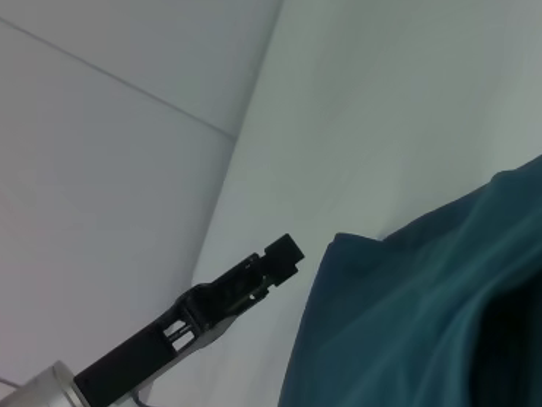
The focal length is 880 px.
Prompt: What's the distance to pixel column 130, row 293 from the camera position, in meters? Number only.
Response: 1.022

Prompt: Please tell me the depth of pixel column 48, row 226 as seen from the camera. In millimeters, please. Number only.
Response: 1001

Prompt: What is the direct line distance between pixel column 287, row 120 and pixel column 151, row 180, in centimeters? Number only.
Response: 20.0

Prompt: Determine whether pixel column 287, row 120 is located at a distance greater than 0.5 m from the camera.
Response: yes

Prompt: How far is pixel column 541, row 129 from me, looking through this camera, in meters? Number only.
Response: 0.487

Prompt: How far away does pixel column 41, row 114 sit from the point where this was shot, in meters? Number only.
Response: 1.030

